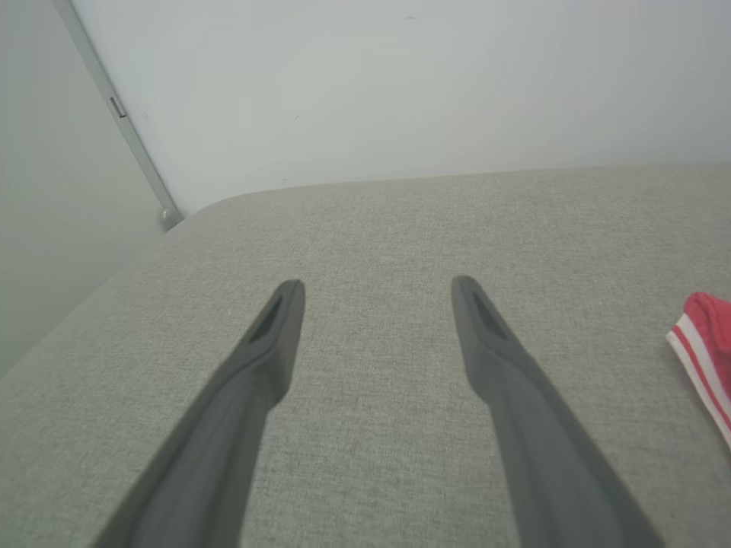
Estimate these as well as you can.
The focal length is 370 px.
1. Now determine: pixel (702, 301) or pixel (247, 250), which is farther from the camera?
Pixel (247, 250)
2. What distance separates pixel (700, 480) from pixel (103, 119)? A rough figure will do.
0.90 meters
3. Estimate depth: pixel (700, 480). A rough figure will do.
0.14 meters
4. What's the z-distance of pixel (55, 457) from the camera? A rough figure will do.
0.22 meters
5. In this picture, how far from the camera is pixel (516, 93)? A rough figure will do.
0.52 meters
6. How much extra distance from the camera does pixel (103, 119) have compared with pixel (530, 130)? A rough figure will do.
0.14 meters
